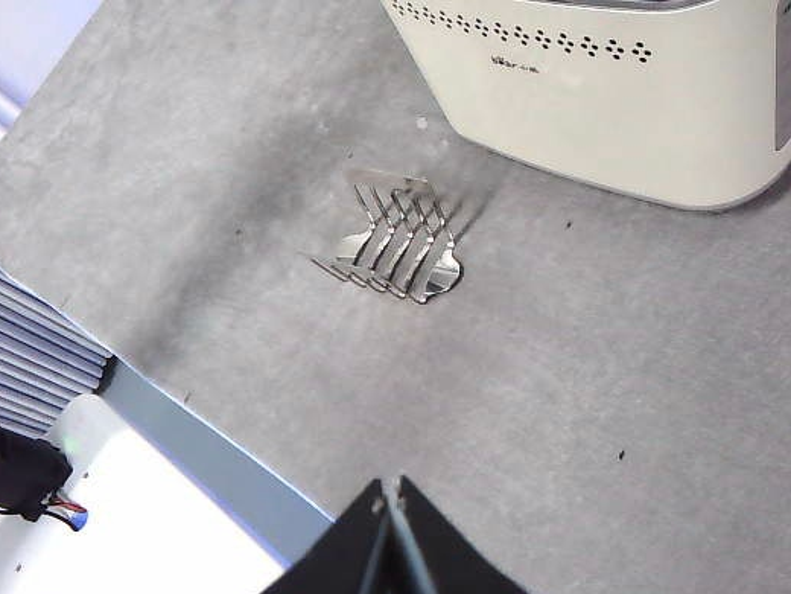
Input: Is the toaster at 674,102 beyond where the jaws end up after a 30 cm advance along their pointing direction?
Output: no
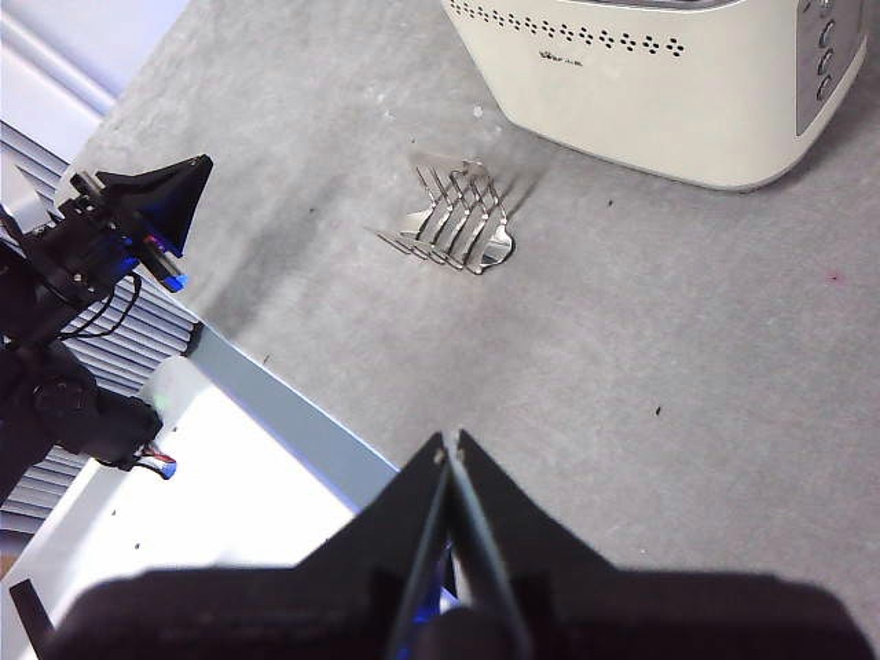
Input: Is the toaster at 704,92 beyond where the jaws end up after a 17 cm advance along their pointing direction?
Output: yes
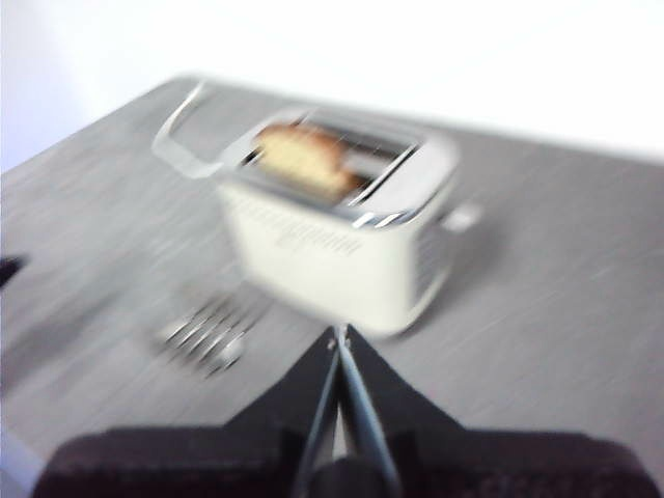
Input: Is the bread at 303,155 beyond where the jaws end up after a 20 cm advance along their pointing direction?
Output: yes
